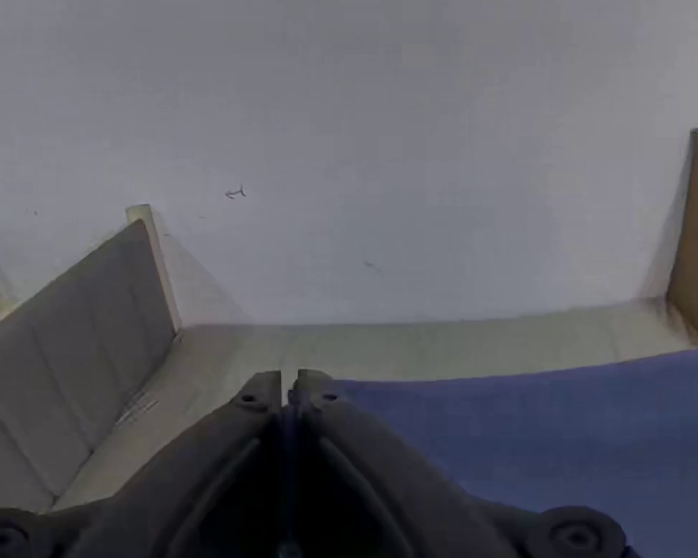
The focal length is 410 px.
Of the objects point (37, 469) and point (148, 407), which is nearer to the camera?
point (37, 469)

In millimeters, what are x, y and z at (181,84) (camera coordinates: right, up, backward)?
(-395, 458, -837)

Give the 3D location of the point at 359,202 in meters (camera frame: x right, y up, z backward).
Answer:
(0.027, 0.182, -0.972)

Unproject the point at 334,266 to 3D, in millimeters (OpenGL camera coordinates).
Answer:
(-37, 33, -1058)

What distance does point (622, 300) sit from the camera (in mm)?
1073

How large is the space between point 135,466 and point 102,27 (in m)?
1.037

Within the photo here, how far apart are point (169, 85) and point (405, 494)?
3.338 feet

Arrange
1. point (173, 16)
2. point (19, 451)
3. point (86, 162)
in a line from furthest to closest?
point (86, 162) > point (173, 16) > point (19, 451)

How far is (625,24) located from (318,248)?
0.972 m

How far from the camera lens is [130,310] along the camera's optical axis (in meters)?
0.903

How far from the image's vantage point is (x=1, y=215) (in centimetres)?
102.5

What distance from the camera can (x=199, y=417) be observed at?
2.757 ft

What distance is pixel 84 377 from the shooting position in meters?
0.720

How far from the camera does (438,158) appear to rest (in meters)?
0.911

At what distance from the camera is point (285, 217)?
3.273 ft

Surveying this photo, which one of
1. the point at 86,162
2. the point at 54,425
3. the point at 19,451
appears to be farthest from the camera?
the point at 86,162

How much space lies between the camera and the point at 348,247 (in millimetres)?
1030

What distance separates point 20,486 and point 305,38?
1.076 m

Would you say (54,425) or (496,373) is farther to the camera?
(496,373)

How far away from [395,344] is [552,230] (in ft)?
1.638

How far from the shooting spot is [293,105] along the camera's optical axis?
86.2 cm

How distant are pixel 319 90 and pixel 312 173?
197 mm

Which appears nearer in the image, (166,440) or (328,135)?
(166,440)
